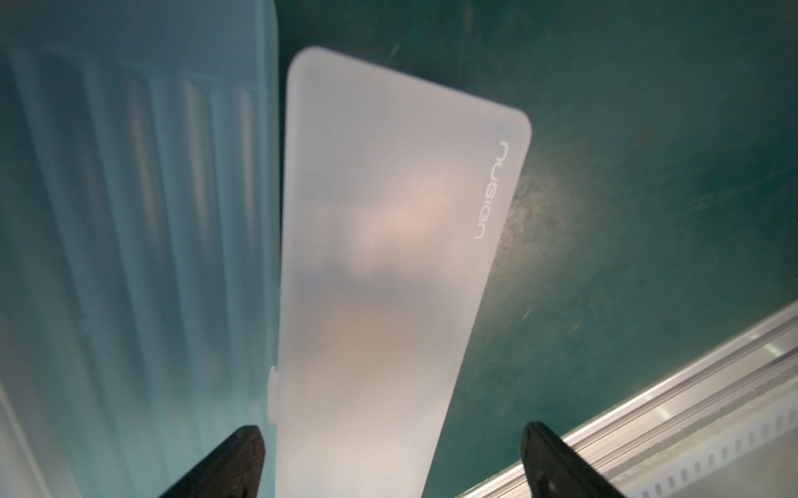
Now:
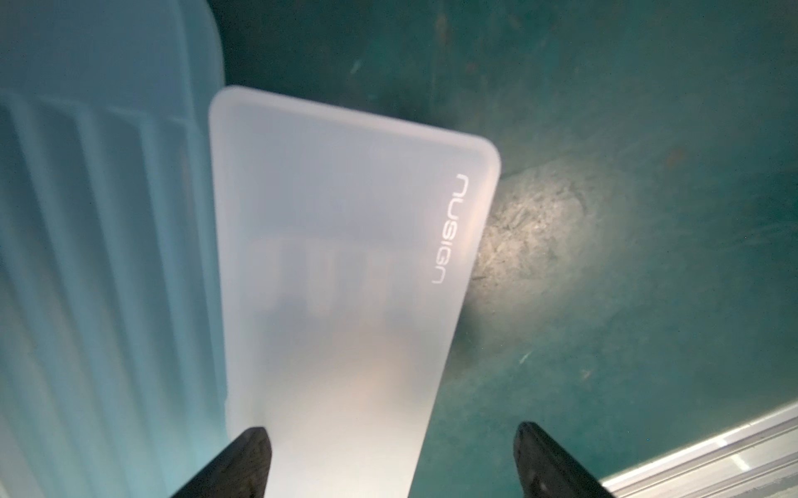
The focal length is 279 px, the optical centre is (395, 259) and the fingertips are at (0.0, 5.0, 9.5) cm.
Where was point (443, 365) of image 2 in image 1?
[471, 327]
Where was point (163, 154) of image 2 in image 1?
[226, 122]
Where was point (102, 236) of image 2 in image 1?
[164, 202]
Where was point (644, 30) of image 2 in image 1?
[622, 32]
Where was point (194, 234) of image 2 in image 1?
[253, 199]
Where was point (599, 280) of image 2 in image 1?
[587, 242]
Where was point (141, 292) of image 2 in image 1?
[196, 259]
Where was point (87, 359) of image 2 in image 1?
[136, 328]
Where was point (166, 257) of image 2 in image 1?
[224, 223]
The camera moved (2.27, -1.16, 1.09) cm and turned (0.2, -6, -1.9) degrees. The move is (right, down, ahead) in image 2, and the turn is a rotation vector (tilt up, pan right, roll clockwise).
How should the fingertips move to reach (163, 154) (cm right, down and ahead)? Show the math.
Same point in image 1: (226, 122)
Lens distortion: small
With the camera's turn undone = (226, 122) rotated by (-0.2, 6, 1.9) degrees = (268, 126)
Disparity in x = 268 − 163 = 105 px
Pixels from centre = 268 − 395 = -127 px
Depth = (focal length × move right − pixels from centre × move ahead) / disparity = (279 × 2.27 − (-127) × 1.09) / 105 = (633.33 − (-138.43)) / 105 = 771.76 / 105 = 7.4 cm
Right of the camera ≈ -6.1 cm
Down from the camera ≈ -2.6 cm
Offset = (right, down, depth) − fingertips = (-6.1, -2.6, 7.4) − (0.0, 5.0, 9.5) = (-6.1, -7.6, -2.1) cm
Is that point where the fingertips would close? no
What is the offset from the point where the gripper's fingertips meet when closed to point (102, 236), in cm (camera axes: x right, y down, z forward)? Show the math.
Same point in image 1: (164, 202)
Lens distortion: small
With the camera's turn undone = (164, 202) rotated by (-0.2, 6, 1.9) degrees = (211, 201)
Disparity in x = 211 − 102 = 109 px
Pixels from centre = 211 − 395 = -184 px
Depth = (focal length × move right − pixels from centre × move ahead) / disparity = (279 × 2.27 − (-184) × 1.09) / 109 = (633.33 − (-200.56)) / 109 = 833.89 / 109 = 7.7 cm
Right of the camera = (x − centre x) × depth / focal length = (102 − 395) × 7.7 / 279 = -8.1 cm
Down from the camera = (y − centre y) × depth / focal length = (236 − 259) × 7.7 / 279 = -0.6 cm
Offset = (right, down, depth) − fingertips = (-8.1, -0.6, 7.7) − (0.0, 5.0, 9.5) = (-8.1, -5.6, -1.8) cm
Is that point where the fingertips would close? no
